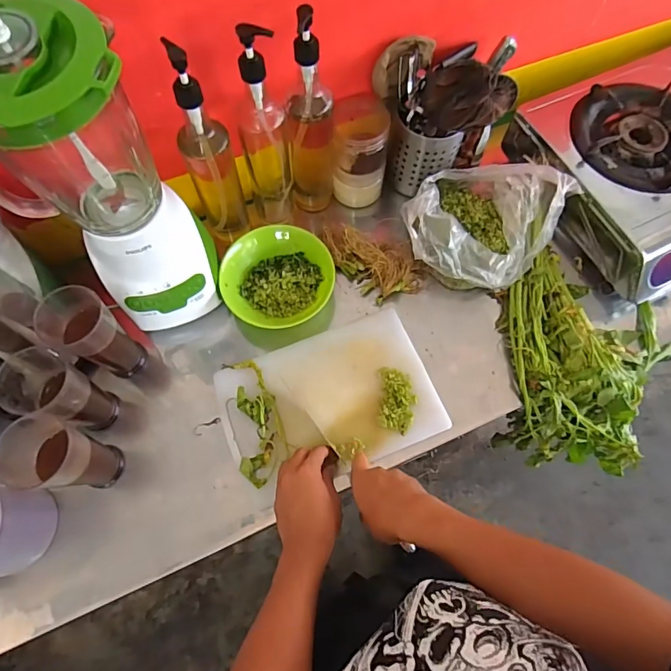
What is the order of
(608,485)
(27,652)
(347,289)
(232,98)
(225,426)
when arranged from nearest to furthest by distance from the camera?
(232,98), (225,426), (347,289), (27,652), (608,485)

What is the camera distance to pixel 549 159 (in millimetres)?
707

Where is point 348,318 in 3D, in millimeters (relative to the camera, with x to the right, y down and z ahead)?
(21, -26, 703)

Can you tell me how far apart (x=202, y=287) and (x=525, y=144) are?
1.879 ft

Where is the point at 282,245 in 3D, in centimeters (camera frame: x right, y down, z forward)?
(-8.4, -14.1, 70.0)

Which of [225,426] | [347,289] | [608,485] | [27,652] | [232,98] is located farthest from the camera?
[608,485]

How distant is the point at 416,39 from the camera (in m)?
0.623

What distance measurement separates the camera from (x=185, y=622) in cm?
126.3

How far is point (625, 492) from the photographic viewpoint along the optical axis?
4.523ft

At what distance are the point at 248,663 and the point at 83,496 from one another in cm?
37.5

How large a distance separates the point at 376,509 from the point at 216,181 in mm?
479

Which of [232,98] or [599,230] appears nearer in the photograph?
[232,98]

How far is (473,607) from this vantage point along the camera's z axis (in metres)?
0.341

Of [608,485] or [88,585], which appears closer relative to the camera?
[88,585]

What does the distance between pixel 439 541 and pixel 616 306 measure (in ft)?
1.761

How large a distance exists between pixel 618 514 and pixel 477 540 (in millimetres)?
1224

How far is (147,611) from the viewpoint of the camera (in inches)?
48.68

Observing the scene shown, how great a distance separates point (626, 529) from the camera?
131.6 centimetres

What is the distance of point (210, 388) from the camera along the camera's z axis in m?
0.672

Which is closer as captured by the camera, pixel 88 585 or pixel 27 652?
pixel 88 585

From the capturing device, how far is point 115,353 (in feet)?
2.065

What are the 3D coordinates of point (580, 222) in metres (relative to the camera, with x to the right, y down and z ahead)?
(0.391, -0.181, 0.714)

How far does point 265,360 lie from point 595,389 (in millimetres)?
491
